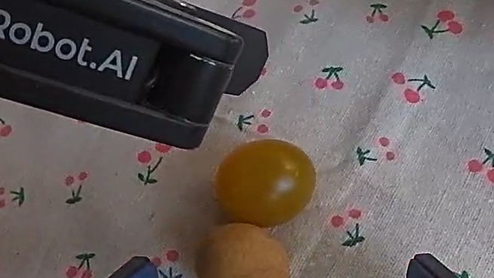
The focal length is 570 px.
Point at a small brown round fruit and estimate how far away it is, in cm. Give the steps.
Position in the image: (243, 264)
Endpoints: (197, 257), (289, 275)
Size in the image = √((289 - 197)² + (275 - 257)²) = 94 px
Physical size ≈ 2.8 cm
Depth = focal length · physical size / size in the image = 570 · 2.8 / 94 = 17.0 cm
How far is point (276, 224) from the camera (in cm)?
18.0
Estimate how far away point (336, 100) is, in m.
0.212
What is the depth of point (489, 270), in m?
0.170
